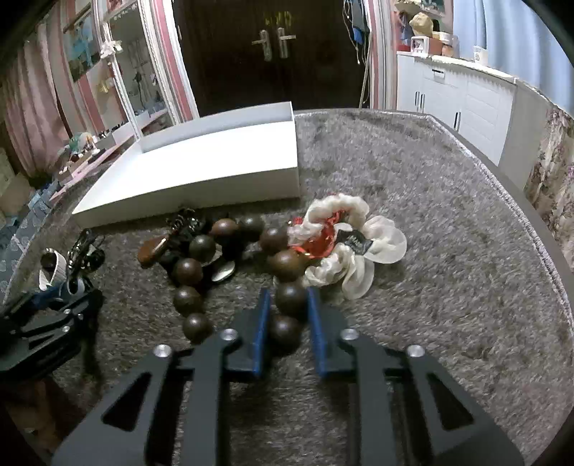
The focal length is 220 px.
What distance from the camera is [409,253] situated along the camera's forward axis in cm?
14.5

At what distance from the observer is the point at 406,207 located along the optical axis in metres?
0.177

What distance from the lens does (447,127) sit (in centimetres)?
33.8

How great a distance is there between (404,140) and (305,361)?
310mm

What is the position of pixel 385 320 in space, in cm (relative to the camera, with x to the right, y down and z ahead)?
(5.8, 5.0, 11.5)

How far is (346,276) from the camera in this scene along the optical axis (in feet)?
0.414

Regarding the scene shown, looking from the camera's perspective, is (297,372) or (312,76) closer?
(297,372)

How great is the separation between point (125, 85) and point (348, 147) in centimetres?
186.7

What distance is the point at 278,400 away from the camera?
92mm

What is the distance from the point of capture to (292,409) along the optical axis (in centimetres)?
8.8

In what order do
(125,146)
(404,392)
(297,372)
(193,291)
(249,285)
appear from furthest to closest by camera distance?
1. (125,146)
2. (249,285)
3. (193,291)
4. (297,372)
5. (404,392)

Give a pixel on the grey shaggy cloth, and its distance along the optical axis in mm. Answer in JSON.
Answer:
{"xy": [412, 179], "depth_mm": 205}

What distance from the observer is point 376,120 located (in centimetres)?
32.6

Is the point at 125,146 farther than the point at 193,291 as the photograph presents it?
Yes

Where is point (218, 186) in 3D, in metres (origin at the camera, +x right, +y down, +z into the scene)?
(-0.062, -0.044, 0.188)

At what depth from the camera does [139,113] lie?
4.340 feet

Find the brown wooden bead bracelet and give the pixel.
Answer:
[201, 247]

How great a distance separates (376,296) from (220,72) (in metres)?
1.874

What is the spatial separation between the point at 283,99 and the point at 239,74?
419 millimetres
